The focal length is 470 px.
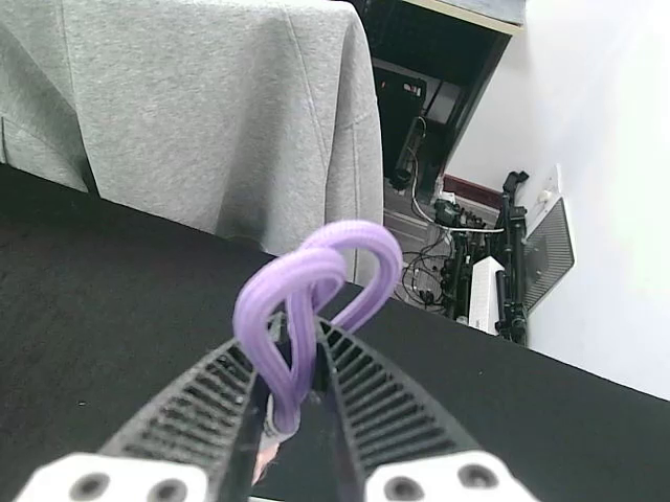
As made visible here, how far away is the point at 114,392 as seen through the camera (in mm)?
408

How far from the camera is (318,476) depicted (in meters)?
0.384

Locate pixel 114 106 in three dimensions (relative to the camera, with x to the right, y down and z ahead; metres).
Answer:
(-0.228, -0.149, 0.509)

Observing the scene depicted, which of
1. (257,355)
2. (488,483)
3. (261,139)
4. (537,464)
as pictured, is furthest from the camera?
(261,139)

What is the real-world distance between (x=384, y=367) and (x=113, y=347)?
39.3 centimetres

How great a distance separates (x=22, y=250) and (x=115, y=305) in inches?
4.98

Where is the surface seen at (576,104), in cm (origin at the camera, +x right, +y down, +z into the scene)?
(75.5, -43.1, 144.8)

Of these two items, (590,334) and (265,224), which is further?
(590,334)

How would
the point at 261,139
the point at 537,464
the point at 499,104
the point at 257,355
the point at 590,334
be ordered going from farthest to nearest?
the point at 499,104 → the point at 590,334 → the point at 261,139 → the point at 537,464 → the point at 257,355

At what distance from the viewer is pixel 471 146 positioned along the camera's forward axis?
1.876 meters

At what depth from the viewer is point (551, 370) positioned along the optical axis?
0.497m

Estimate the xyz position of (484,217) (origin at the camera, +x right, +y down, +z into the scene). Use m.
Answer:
(0.588, -0.108, 1.784)

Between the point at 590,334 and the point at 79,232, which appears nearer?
the point at 79,232

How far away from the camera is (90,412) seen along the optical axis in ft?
1.292

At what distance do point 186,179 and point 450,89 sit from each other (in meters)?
1.492

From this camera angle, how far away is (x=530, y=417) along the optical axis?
1.492 ft

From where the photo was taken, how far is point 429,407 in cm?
9.8

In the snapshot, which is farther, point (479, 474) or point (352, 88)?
point (352, 88)

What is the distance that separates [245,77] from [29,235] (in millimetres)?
287

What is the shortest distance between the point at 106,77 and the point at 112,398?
31.8 cm

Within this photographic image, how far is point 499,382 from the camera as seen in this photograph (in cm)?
47.5

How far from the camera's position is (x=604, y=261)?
1.042 metres

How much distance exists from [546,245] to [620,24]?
0.645m
